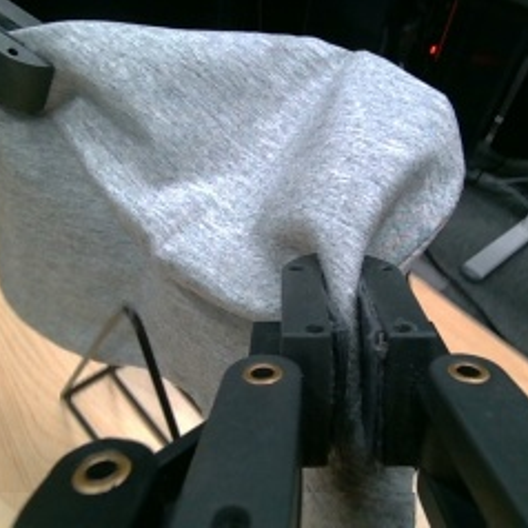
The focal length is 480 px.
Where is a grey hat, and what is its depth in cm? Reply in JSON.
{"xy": [216, 163], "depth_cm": 16.9}
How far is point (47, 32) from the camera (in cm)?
17.0
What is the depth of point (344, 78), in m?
0.162
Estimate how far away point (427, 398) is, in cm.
7.1
